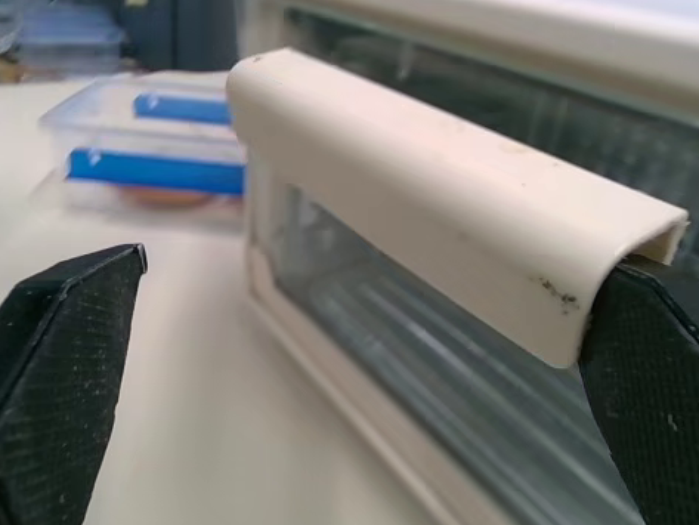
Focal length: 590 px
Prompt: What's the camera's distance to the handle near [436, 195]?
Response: 10.6 cm

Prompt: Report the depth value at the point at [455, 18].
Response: 15.7 cm

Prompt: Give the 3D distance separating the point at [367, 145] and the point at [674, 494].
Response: 8.1 cm

